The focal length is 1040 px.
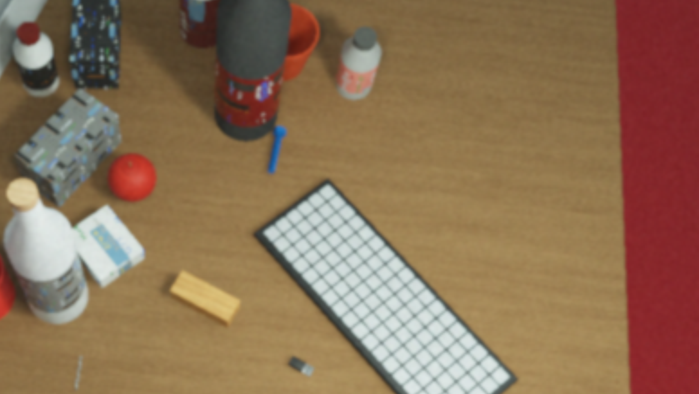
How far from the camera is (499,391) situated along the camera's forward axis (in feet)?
4.285

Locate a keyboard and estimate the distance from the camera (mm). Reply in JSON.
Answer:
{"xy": [386, 310], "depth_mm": 1329}

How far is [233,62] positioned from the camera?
1.265 meters

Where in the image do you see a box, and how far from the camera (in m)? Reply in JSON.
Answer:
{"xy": [105, 245], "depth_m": 1.304}

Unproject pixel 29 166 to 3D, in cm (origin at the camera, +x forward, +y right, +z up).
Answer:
(128.9, -40.5, 4.1)

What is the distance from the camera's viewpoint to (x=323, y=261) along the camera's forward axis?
1347 millimetres

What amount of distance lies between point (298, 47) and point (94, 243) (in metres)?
0.414

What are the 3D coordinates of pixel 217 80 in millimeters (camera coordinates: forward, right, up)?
(1339, -170, 150)

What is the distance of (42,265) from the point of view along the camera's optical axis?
111.1cm

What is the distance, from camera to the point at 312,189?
54.92 inches

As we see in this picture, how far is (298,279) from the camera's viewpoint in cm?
133.4

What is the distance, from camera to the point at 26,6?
142.4 cm

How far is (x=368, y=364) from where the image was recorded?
131.0 centimetres
